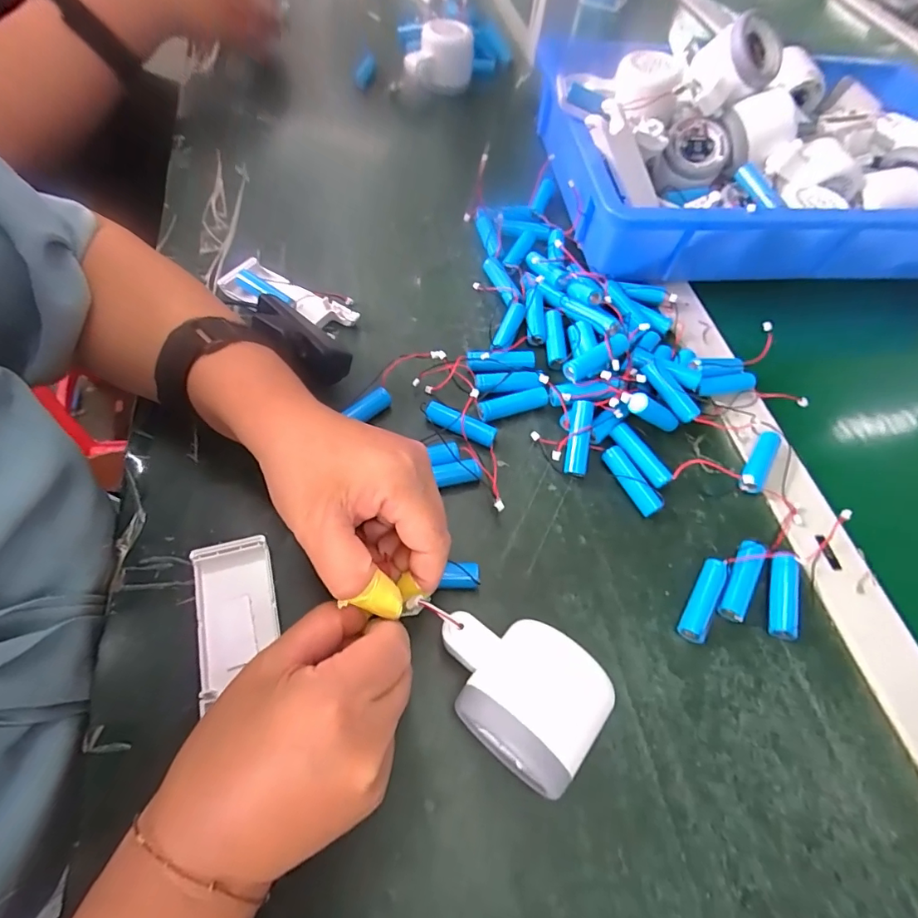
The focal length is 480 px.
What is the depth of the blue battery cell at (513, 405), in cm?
34.3
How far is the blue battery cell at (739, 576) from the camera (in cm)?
29.2
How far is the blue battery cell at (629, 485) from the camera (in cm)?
32.0
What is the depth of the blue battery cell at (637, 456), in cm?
32.8
